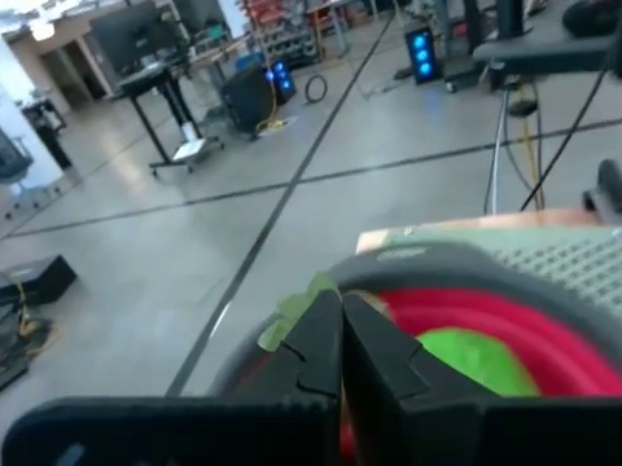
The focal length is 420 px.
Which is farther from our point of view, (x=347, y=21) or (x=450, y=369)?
(x=347, y=21)

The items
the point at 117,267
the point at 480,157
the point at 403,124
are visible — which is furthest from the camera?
the point at 403,124

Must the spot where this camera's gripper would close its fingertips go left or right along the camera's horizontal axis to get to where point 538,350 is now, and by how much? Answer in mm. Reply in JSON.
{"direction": "right", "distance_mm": 106}

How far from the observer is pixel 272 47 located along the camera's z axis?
4.807 metres

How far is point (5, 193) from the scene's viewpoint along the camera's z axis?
518.8 cm

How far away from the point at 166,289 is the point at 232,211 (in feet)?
2.475

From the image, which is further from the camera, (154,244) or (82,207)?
(82,207)

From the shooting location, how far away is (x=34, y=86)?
178.39 inches

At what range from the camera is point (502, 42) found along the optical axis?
814mm

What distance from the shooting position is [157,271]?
2.531 m

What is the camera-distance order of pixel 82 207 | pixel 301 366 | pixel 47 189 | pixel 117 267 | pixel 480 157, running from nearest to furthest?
pixel 301 366
pixel 480 157
pixel 117 267
pixel 82 207
pixel 47 189

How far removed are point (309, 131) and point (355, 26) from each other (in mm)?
2927

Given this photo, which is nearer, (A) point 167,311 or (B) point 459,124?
(A) point 167,311

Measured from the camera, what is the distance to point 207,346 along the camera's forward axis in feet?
6.063

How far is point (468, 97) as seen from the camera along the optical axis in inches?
125.48

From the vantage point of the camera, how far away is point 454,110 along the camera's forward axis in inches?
122.02

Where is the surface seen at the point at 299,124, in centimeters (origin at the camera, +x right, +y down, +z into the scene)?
(-10.6, -100.1, 389.3)

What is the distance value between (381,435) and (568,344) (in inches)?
6.64

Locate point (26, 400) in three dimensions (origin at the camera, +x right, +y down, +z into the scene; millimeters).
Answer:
(-1336, 788, 1907)

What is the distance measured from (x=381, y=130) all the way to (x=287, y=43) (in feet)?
7.707

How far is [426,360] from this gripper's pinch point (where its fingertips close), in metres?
0.041

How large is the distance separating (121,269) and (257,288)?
112.2 centimetres

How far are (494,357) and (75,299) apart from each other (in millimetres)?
2829

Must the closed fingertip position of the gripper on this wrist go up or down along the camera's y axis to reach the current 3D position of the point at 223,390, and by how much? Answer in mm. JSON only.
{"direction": "down", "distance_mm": 64}

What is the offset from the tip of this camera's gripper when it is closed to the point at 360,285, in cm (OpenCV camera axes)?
(2.3, 1.2, 14.7)

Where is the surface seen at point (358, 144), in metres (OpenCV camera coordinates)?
(0.348, -0.660, 3.139)

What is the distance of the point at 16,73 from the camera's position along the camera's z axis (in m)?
4.240
